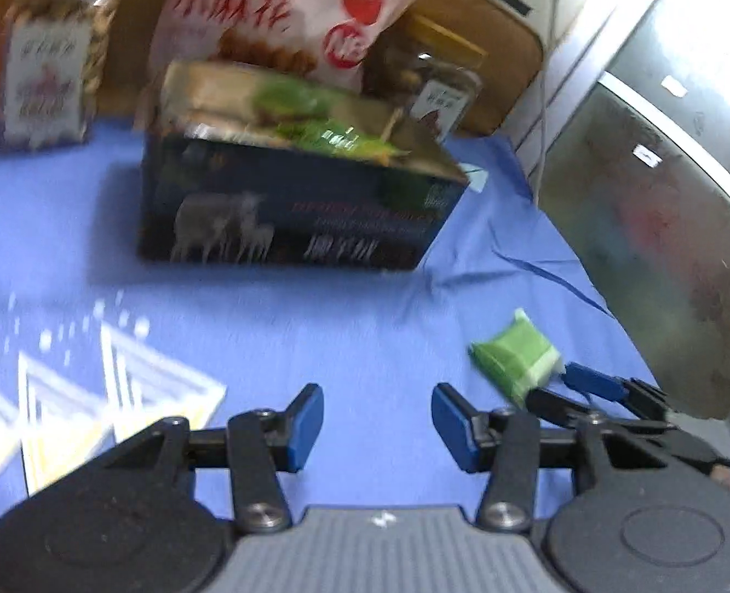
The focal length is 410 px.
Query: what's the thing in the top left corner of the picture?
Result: It's a clear jar with a pale label, filled with tan pieces of what looks like food.
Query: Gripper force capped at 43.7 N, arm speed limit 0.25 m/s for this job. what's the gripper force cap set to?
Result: 43.7 N
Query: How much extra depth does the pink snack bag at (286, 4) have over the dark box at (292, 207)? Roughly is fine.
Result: about 4 cm
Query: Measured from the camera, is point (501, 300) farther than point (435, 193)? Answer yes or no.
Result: yes
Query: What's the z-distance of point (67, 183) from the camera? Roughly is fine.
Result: about 22 cm
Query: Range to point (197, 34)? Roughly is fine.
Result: about 26 cm
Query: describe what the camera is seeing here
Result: A gripper with blue-tipped fingers is over a blue cloth-covered table, with a dark open box, a snack bag and jars at the back, and a small green packet near a second gripper on the right.
